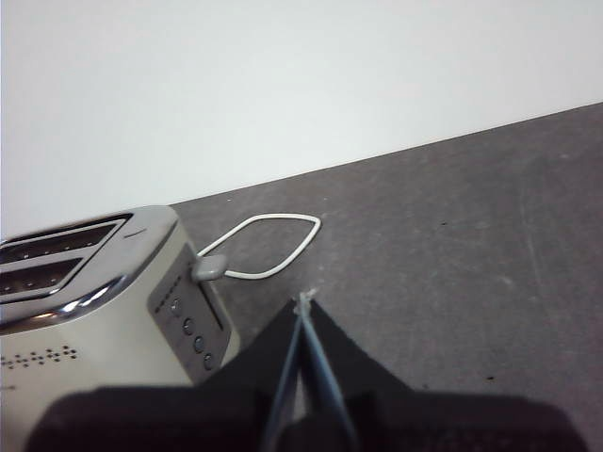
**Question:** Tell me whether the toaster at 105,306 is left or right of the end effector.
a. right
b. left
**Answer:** b

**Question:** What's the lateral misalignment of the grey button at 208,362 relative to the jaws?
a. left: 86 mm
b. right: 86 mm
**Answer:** a

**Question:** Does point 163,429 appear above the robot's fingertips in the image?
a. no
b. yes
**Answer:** a

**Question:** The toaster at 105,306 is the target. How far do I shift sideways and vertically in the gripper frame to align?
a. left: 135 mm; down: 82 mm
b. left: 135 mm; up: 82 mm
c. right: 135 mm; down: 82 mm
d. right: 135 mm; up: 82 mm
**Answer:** a

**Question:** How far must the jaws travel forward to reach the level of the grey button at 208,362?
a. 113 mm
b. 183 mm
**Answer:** b

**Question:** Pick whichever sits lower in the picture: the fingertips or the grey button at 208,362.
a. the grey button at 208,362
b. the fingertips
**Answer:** a

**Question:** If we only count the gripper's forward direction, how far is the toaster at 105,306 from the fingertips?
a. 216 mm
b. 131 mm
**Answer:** b

